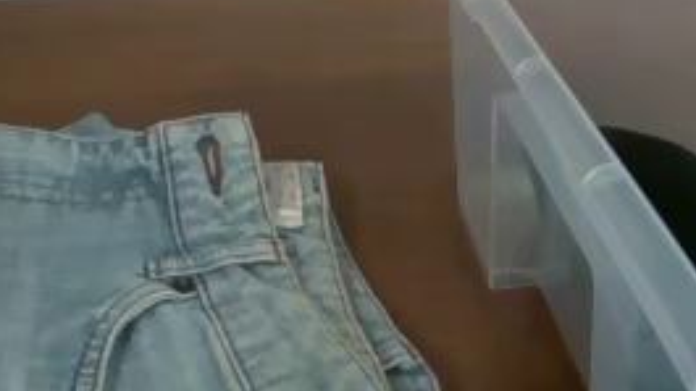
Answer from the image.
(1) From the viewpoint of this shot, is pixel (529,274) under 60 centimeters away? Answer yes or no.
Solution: Yes.
